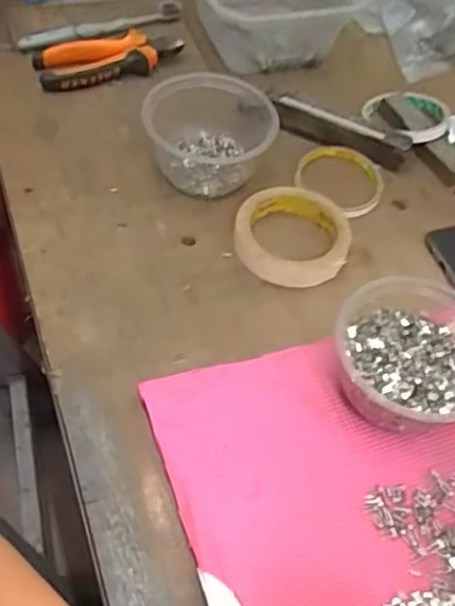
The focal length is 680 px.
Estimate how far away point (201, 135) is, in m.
0.58
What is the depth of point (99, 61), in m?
0.67
